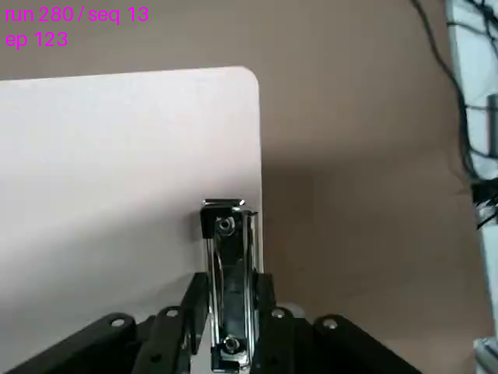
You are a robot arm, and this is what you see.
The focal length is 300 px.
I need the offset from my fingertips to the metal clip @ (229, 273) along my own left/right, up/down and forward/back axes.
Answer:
0.1 inches left, 0.4 inches up, 0.2 inches back
